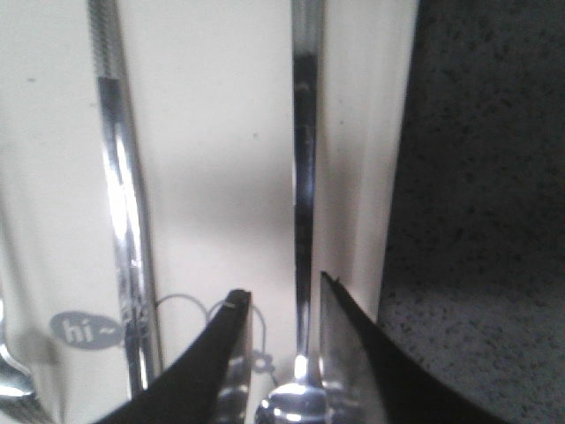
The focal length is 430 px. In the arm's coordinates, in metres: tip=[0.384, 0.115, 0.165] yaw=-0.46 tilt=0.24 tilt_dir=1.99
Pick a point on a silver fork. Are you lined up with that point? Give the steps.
Silver fork: pixel (20, 404)
Where the gripper would land: (310, 266)
Error right in the picture ≈ -0.116 m
Error up in the picture ≈ -0.058 m
Picture right, in the arm's axes = (cos(yaw), sin(yaw)) = (cos(-0.46), sin(-0.46)) = (0.896, -0.444)
Picture up, in the arm's axes = (-sin(yaw), cos(yaw)) = (0.444, 0.896)
Move = error right × picture right + error up × picture up = -0.116 × (0.896, -0.444) + (-0.058) × (0.444, 0.896) = (-0.130, 0.000) m
Target = tip + move = (0.384, 0.115) + (-0.130, 0.000) = (0.254, 0.115) m
Length of the move = √((-0.130)² + 0.000²) = 0.130 m
Lined up (within 0.02 m)? 0.130 ≥ 0.02, so no
